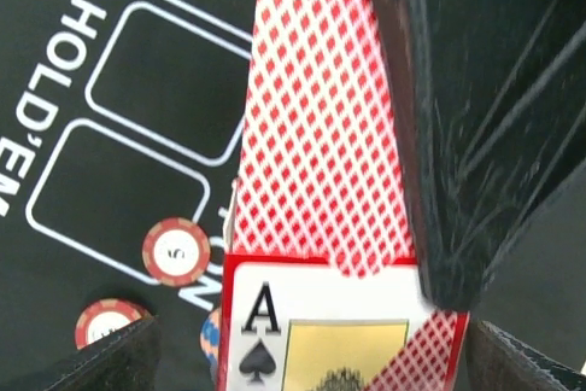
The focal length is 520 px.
Q1. If this scene were split into depth-ordered layers for compositing, would the layer for the red chip at (174, 249) sit below the layer for the red-backed card at (338, 350)?
A1. yes

Q2. If the red chip at (174, 249) should be pushed away from the red-backed card at (338, 350), do the fingers go on its left or right side in the camera image?
A2. right

